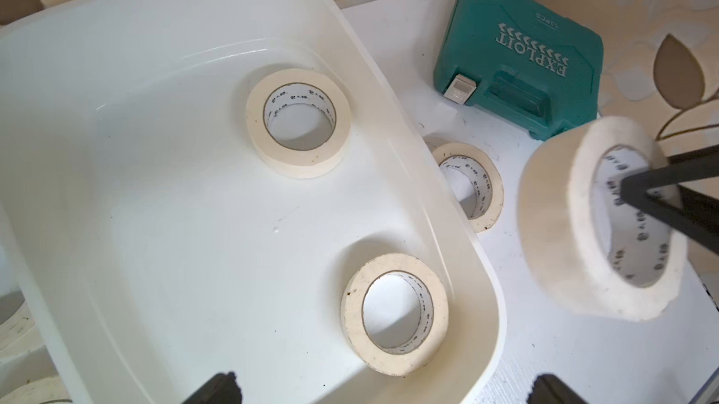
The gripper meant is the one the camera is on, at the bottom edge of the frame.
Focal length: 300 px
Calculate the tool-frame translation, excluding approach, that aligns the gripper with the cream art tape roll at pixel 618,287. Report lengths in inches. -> Go 5.1 in right and 0.9 in down.
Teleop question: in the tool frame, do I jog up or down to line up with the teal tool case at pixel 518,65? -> Move the gripper up.
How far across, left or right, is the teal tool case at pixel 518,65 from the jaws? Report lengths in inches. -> 7.3 in right, approximately.
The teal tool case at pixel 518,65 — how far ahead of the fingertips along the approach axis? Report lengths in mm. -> Approx. 402 mm.
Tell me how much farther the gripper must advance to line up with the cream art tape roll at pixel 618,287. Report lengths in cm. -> Roughly 7.3 cm ahead of the tips.
